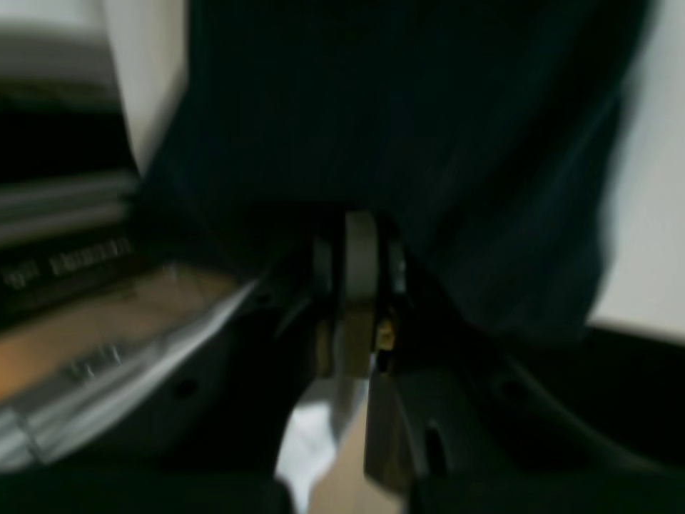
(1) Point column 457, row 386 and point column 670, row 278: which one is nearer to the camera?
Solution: Point column 457, row 386.
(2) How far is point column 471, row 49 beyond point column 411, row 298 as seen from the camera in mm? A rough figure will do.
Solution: 50 millimetres.
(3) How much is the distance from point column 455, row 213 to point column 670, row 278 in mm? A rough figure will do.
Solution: 79 millimetres.
